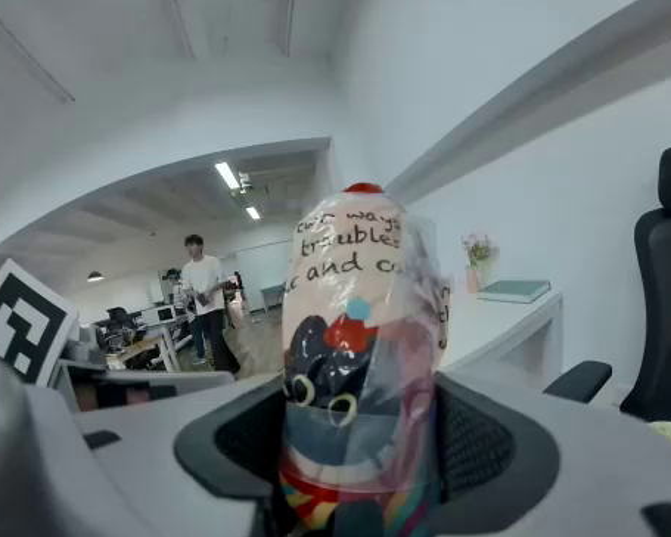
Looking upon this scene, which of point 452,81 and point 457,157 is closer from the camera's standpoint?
point 452,81

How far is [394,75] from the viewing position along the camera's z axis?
3.230 ft

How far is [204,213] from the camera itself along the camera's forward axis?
530.7 centimetres

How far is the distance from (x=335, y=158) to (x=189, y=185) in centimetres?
405.3

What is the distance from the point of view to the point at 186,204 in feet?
16.465

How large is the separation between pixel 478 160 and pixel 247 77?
81.89 inches

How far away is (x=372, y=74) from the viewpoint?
1.188 metres

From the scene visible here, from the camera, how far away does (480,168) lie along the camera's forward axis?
83.0 centimetres

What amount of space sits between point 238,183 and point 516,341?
14.256 ft

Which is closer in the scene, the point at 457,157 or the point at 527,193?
the point at 527,193

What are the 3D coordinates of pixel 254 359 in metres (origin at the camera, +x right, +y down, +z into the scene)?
(-1.156, 1.274, 2.952)

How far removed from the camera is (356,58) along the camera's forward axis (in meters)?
1.312

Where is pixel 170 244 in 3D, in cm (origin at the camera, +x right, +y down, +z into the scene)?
(-441.7, -62.4, 525.1)

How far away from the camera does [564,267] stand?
1.831 ft

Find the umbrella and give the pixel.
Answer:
[359,378]

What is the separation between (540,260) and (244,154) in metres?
2.155

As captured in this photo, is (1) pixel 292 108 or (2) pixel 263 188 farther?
(2) pixel 263 188

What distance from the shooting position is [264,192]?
453.5 centimetres
